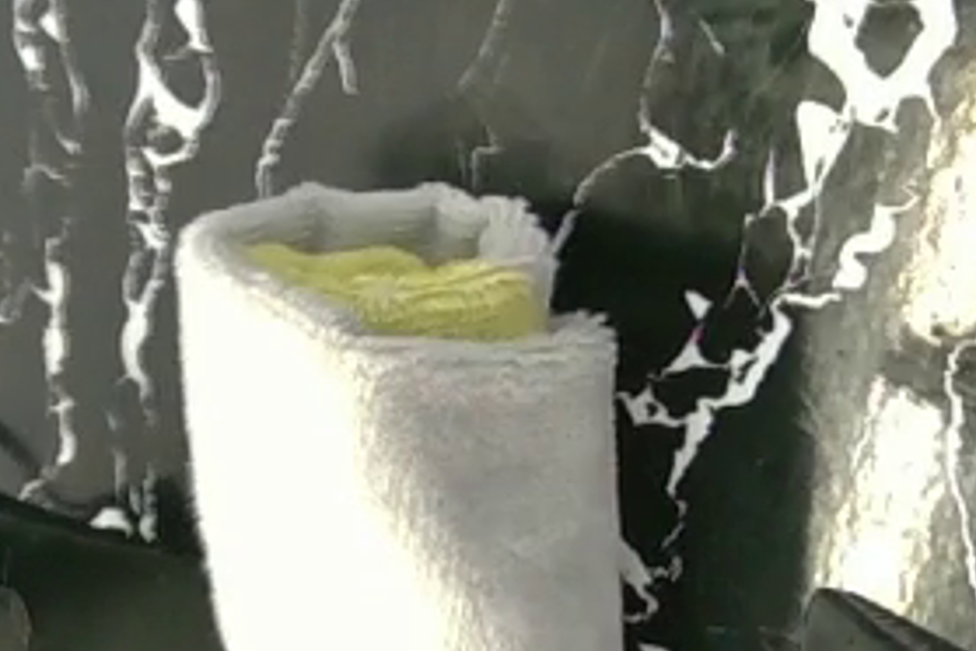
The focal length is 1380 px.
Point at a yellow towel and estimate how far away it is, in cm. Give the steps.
Pixel: (404, 295)
Edges: (289, 283), (541, 301)
Span in pixels = sqrt((541 - 289)**2 + (301 - 283)**2) = 253 px
True span ~ 3.9 cm
Distance = focal length * true span / span in pixels = 1380 * 3.9 / 253 = 21.3 cm
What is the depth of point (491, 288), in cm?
21.0
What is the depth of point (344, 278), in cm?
21.4
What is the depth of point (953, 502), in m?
0.20
